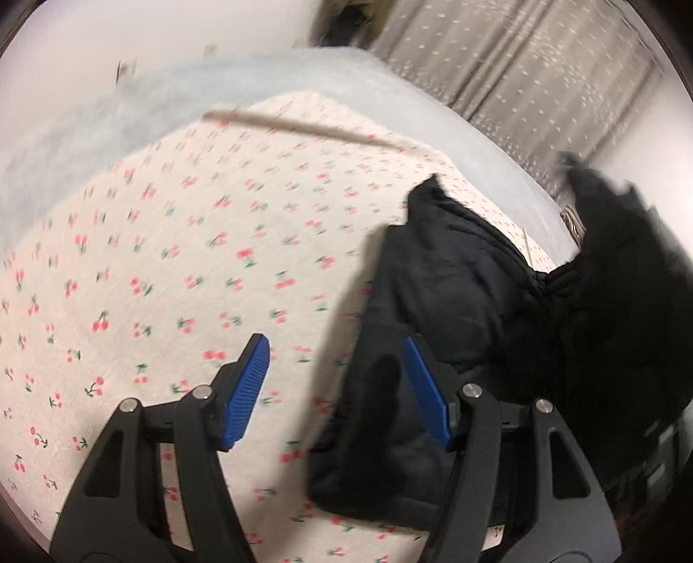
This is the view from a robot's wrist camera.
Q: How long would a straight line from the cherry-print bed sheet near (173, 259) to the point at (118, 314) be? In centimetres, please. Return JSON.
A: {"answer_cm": 5.7}
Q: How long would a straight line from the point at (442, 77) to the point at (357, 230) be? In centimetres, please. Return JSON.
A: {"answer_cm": 215.0}
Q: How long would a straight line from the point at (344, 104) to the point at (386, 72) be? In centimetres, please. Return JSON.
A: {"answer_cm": 68.9}
